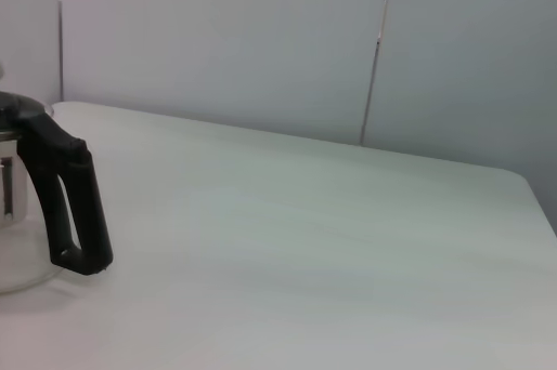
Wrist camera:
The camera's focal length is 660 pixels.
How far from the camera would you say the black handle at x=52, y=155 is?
About 41.4 centimeters from the camera.
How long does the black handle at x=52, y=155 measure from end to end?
close to 10.9 centimeters
